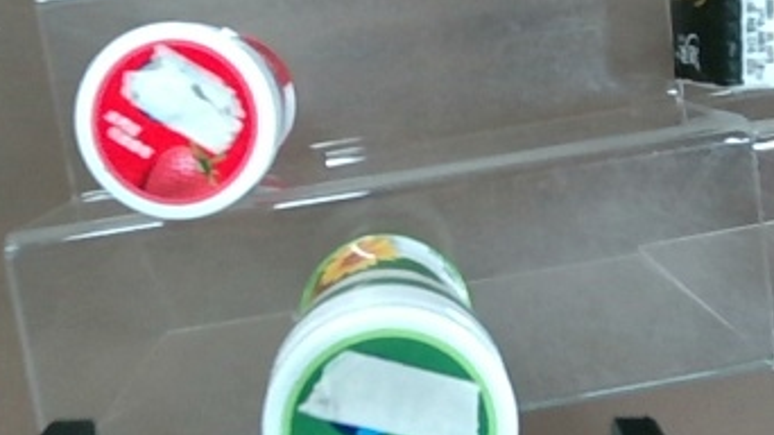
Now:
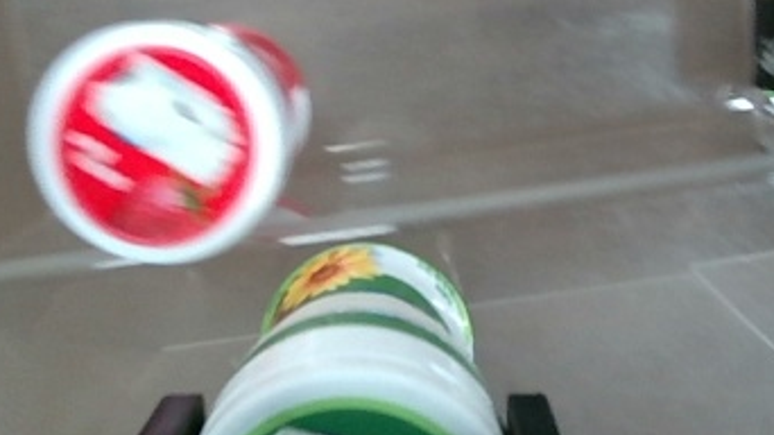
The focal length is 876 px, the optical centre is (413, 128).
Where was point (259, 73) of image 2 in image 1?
[259, 63]
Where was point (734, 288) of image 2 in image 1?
[654, 238]
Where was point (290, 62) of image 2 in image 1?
[281, 63]
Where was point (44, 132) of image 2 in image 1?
[86, 113]
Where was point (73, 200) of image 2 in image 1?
[109, 167]
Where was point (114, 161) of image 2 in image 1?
[142, 135]
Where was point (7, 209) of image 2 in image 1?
[24, 207]
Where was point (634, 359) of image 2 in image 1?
[573, 299]
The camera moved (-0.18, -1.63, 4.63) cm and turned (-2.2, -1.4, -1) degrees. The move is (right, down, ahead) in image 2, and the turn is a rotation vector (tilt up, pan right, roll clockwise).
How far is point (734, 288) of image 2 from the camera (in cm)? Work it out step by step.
Match in image 1: (654, 238)
Lens distortion: small
With the camera's turn undone = (654, 238) rotated by (2.2, 1.4, 1) degrees = (674, 209)
Disparity in y = 209 - 288 = -79 px
Pixels from centre = 209 - 128 = 81 px
Depth = (focal length * move down - pixels from centre * move ahead) / disparity = (876 * (-1.63) - 81 * 4.63) / (-79) = (-1427.88 - 375.03) / (-79) = -1802.91 / (-79) = 22.8 cm
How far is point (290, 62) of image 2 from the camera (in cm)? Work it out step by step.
Match in image 1: (281, 63)
Lens distortion: small
With the camera's turn undone = (281, 63) rotated by (2.2, 1.4, 1) degrees = (304, 27)
Disparity in y = 27 - 62 = -35 px
Pixels from centre = 27 - 128 = -101 px
Depth = (focal length * move down - pixels from centre * move ahead) / disparity = (876 * (-1.63) - (-101) * 4.63) / (-35) = (-1427.88 - (-467.63)) / (-35) = -960.25 / (-35) = 27.4 cm
